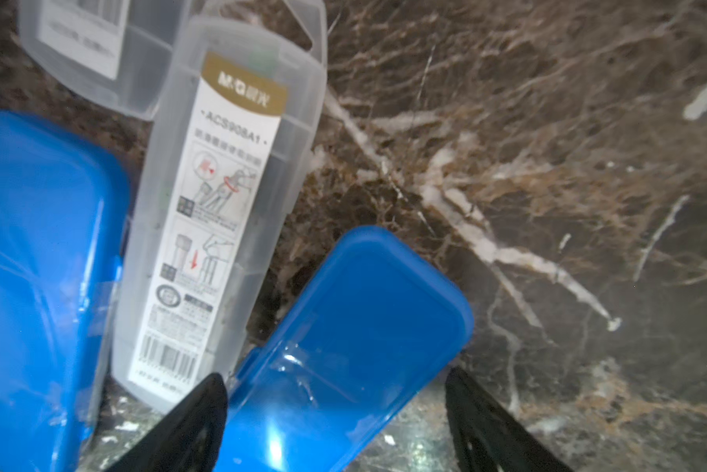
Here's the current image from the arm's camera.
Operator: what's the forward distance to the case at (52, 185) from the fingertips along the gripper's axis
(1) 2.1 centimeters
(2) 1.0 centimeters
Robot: 1
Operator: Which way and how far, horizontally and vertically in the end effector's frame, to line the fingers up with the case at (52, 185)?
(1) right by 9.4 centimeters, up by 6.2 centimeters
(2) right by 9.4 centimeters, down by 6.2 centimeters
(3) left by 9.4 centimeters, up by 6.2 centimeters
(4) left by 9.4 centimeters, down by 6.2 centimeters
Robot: 3
